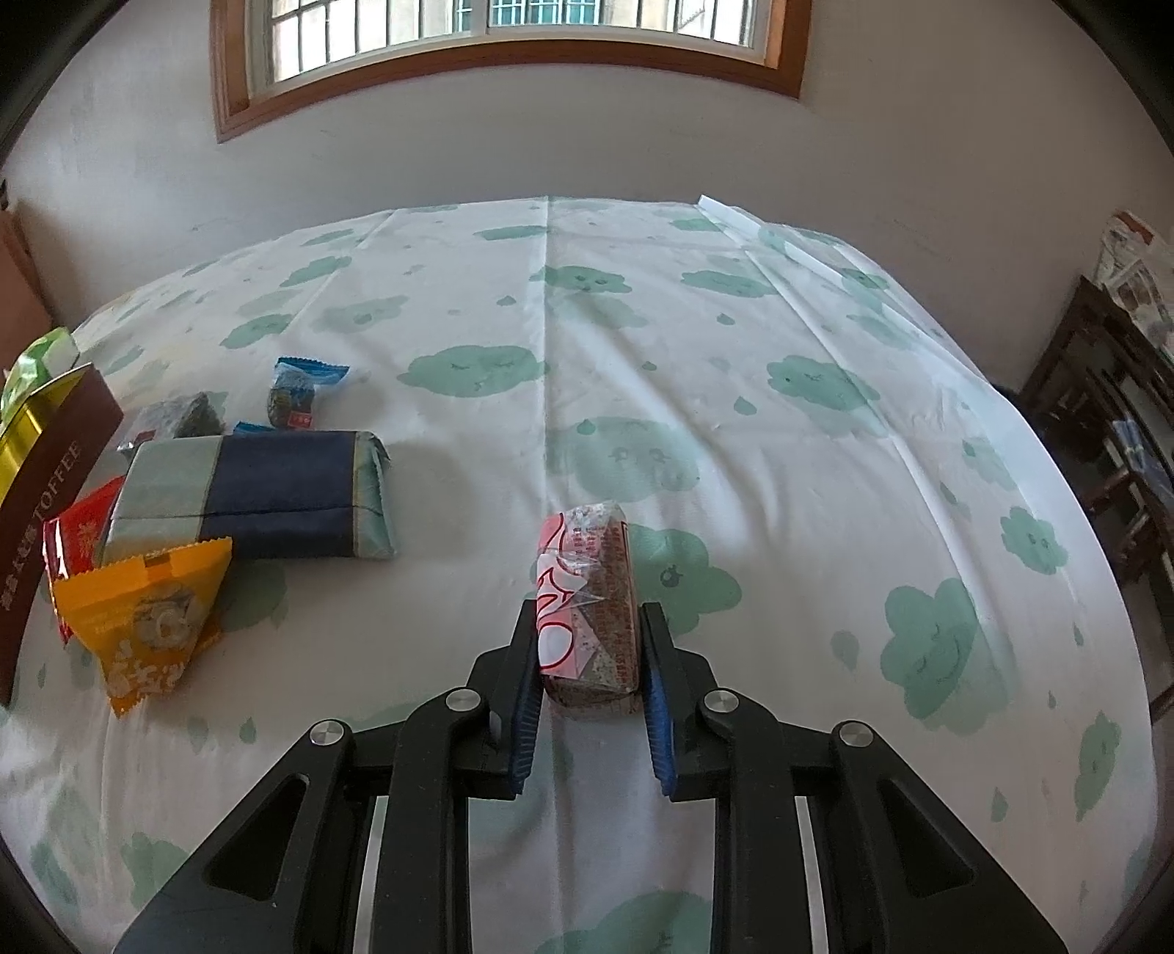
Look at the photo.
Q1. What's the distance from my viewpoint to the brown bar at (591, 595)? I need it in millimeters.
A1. 104 millimeters or so.

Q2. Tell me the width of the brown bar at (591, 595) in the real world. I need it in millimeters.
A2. It measures about 24 millimeters.

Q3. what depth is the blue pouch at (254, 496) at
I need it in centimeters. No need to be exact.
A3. Somewhere near 13 centimeters.

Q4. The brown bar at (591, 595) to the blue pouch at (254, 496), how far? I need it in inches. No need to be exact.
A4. approx 5 inches

